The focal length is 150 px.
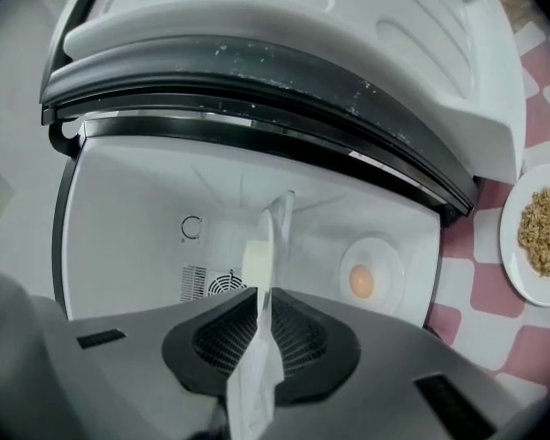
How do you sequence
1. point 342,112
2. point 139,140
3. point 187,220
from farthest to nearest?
point 187,220
point 139,140
point 342,112

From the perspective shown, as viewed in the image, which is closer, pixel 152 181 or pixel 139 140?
pixel 139 140

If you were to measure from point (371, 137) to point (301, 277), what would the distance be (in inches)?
12.21

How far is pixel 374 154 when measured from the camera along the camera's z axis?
0.076 metres

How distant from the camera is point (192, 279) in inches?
10.51

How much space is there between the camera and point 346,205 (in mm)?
159

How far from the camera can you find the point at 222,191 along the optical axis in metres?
0.162

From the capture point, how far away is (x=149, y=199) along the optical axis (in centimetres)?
16.7

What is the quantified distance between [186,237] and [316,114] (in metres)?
0.299

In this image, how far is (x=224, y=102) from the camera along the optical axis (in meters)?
0.054

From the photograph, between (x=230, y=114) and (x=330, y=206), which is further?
(x=330, y=206)

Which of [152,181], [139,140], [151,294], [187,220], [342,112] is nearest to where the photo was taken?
[342,112]

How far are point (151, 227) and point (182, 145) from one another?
17.4 cm

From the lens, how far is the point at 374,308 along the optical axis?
0.716ft

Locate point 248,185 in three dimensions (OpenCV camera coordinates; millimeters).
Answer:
(-25, -33, 138)

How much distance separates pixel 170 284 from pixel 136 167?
246mm

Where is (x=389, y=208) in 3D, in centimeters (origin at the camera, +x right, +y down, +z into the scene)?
(12.6, -1.3, 14.6)

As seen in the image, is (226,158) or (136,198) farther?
(136,198)

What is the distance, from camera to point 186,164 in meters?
0.103

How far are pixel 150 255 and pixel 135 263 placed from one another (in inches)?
1.50

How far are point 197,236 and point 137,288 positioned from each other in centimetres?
14.2

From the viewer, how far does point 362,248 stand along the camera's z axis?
278 mm

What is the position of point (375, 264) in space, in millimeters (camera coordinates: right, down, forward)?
(184, 81, 245)
